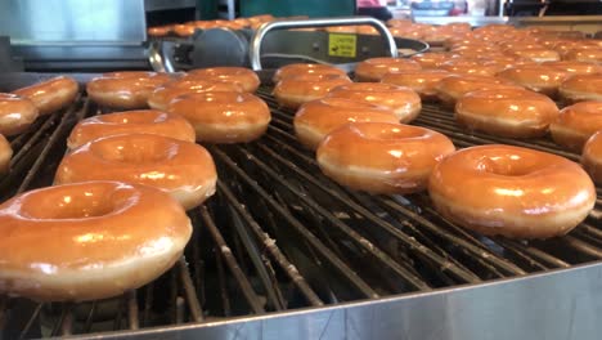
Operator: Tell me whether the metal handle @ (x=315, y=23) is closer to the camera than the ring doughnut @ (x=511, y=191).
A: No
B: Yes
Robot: A
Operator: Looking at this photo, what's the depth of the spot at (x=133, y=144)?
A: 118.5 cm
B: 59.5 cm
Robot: B
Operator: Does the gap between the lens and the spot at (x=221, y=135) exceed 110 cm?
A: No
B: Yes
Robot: A
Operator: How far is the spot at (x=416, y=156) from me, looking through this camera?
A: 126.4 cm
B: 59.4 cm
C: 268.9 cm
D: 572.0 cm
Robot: B
